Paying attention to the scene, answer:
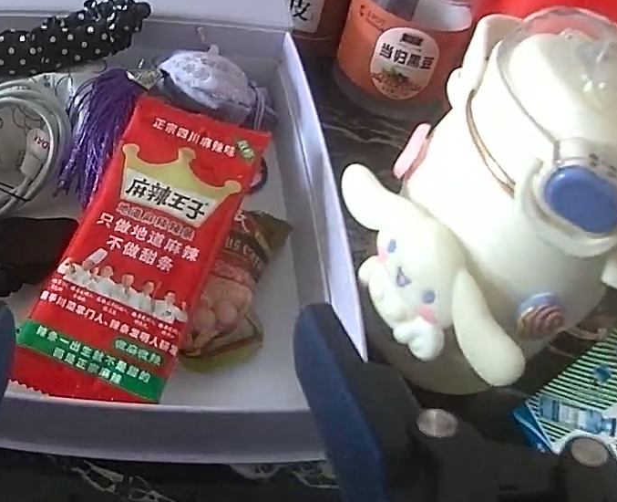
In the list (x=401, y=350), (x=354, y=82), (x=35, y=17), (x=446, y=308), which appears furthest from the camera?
(x=354, y=82)

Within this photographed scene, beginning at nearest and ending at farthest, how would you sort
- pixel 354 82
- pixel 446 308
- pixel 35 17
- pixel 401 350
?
pixel 446 308 → pixel 401 350 → pixel 35 17 → pixel 354 82

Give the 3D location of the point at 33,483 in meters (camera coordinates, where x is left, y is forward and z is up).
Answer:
(0.102, 0.191, -0.097)

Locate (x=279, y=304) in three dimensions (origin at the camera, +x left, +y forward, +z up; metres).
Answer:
(0.013, 0.269, -0.025)

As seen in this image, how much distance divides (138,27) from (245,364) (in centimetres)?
18.7

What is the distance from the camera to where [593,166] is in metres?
0.15

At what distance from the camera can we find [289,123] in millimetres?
308

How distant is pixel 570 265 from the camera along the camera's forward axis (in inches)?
6.86

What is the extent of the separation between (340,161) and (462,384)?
0.16 m

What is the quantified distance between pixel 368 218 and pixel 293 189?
0.286 ft

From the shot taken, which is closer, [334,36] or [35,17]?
[35,17]

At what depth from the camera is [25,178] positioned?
24.7cm

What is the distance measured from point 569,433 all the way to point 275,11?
28.3cm

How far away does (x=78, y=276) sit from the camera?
19.5cm

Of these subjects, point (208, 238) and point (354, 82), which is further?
point (354, 82)

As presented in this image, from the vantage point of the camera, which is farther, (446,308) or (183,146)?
(183,146)

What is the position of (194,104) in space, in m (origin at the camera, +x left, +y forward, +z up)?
(0.057, 0.272, 0.074)

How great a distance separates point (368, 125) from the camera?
1.233 ft

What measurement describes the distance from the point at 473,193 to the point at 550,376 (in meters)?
0.15

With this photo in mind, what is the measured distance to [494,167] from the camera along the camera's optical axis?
180 mm

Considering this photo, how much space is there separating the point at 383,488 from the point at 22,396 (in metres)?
0.13

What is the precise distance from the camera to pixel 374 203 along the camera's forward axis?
212 mm

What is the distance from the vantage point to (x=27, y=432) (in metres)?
0.18
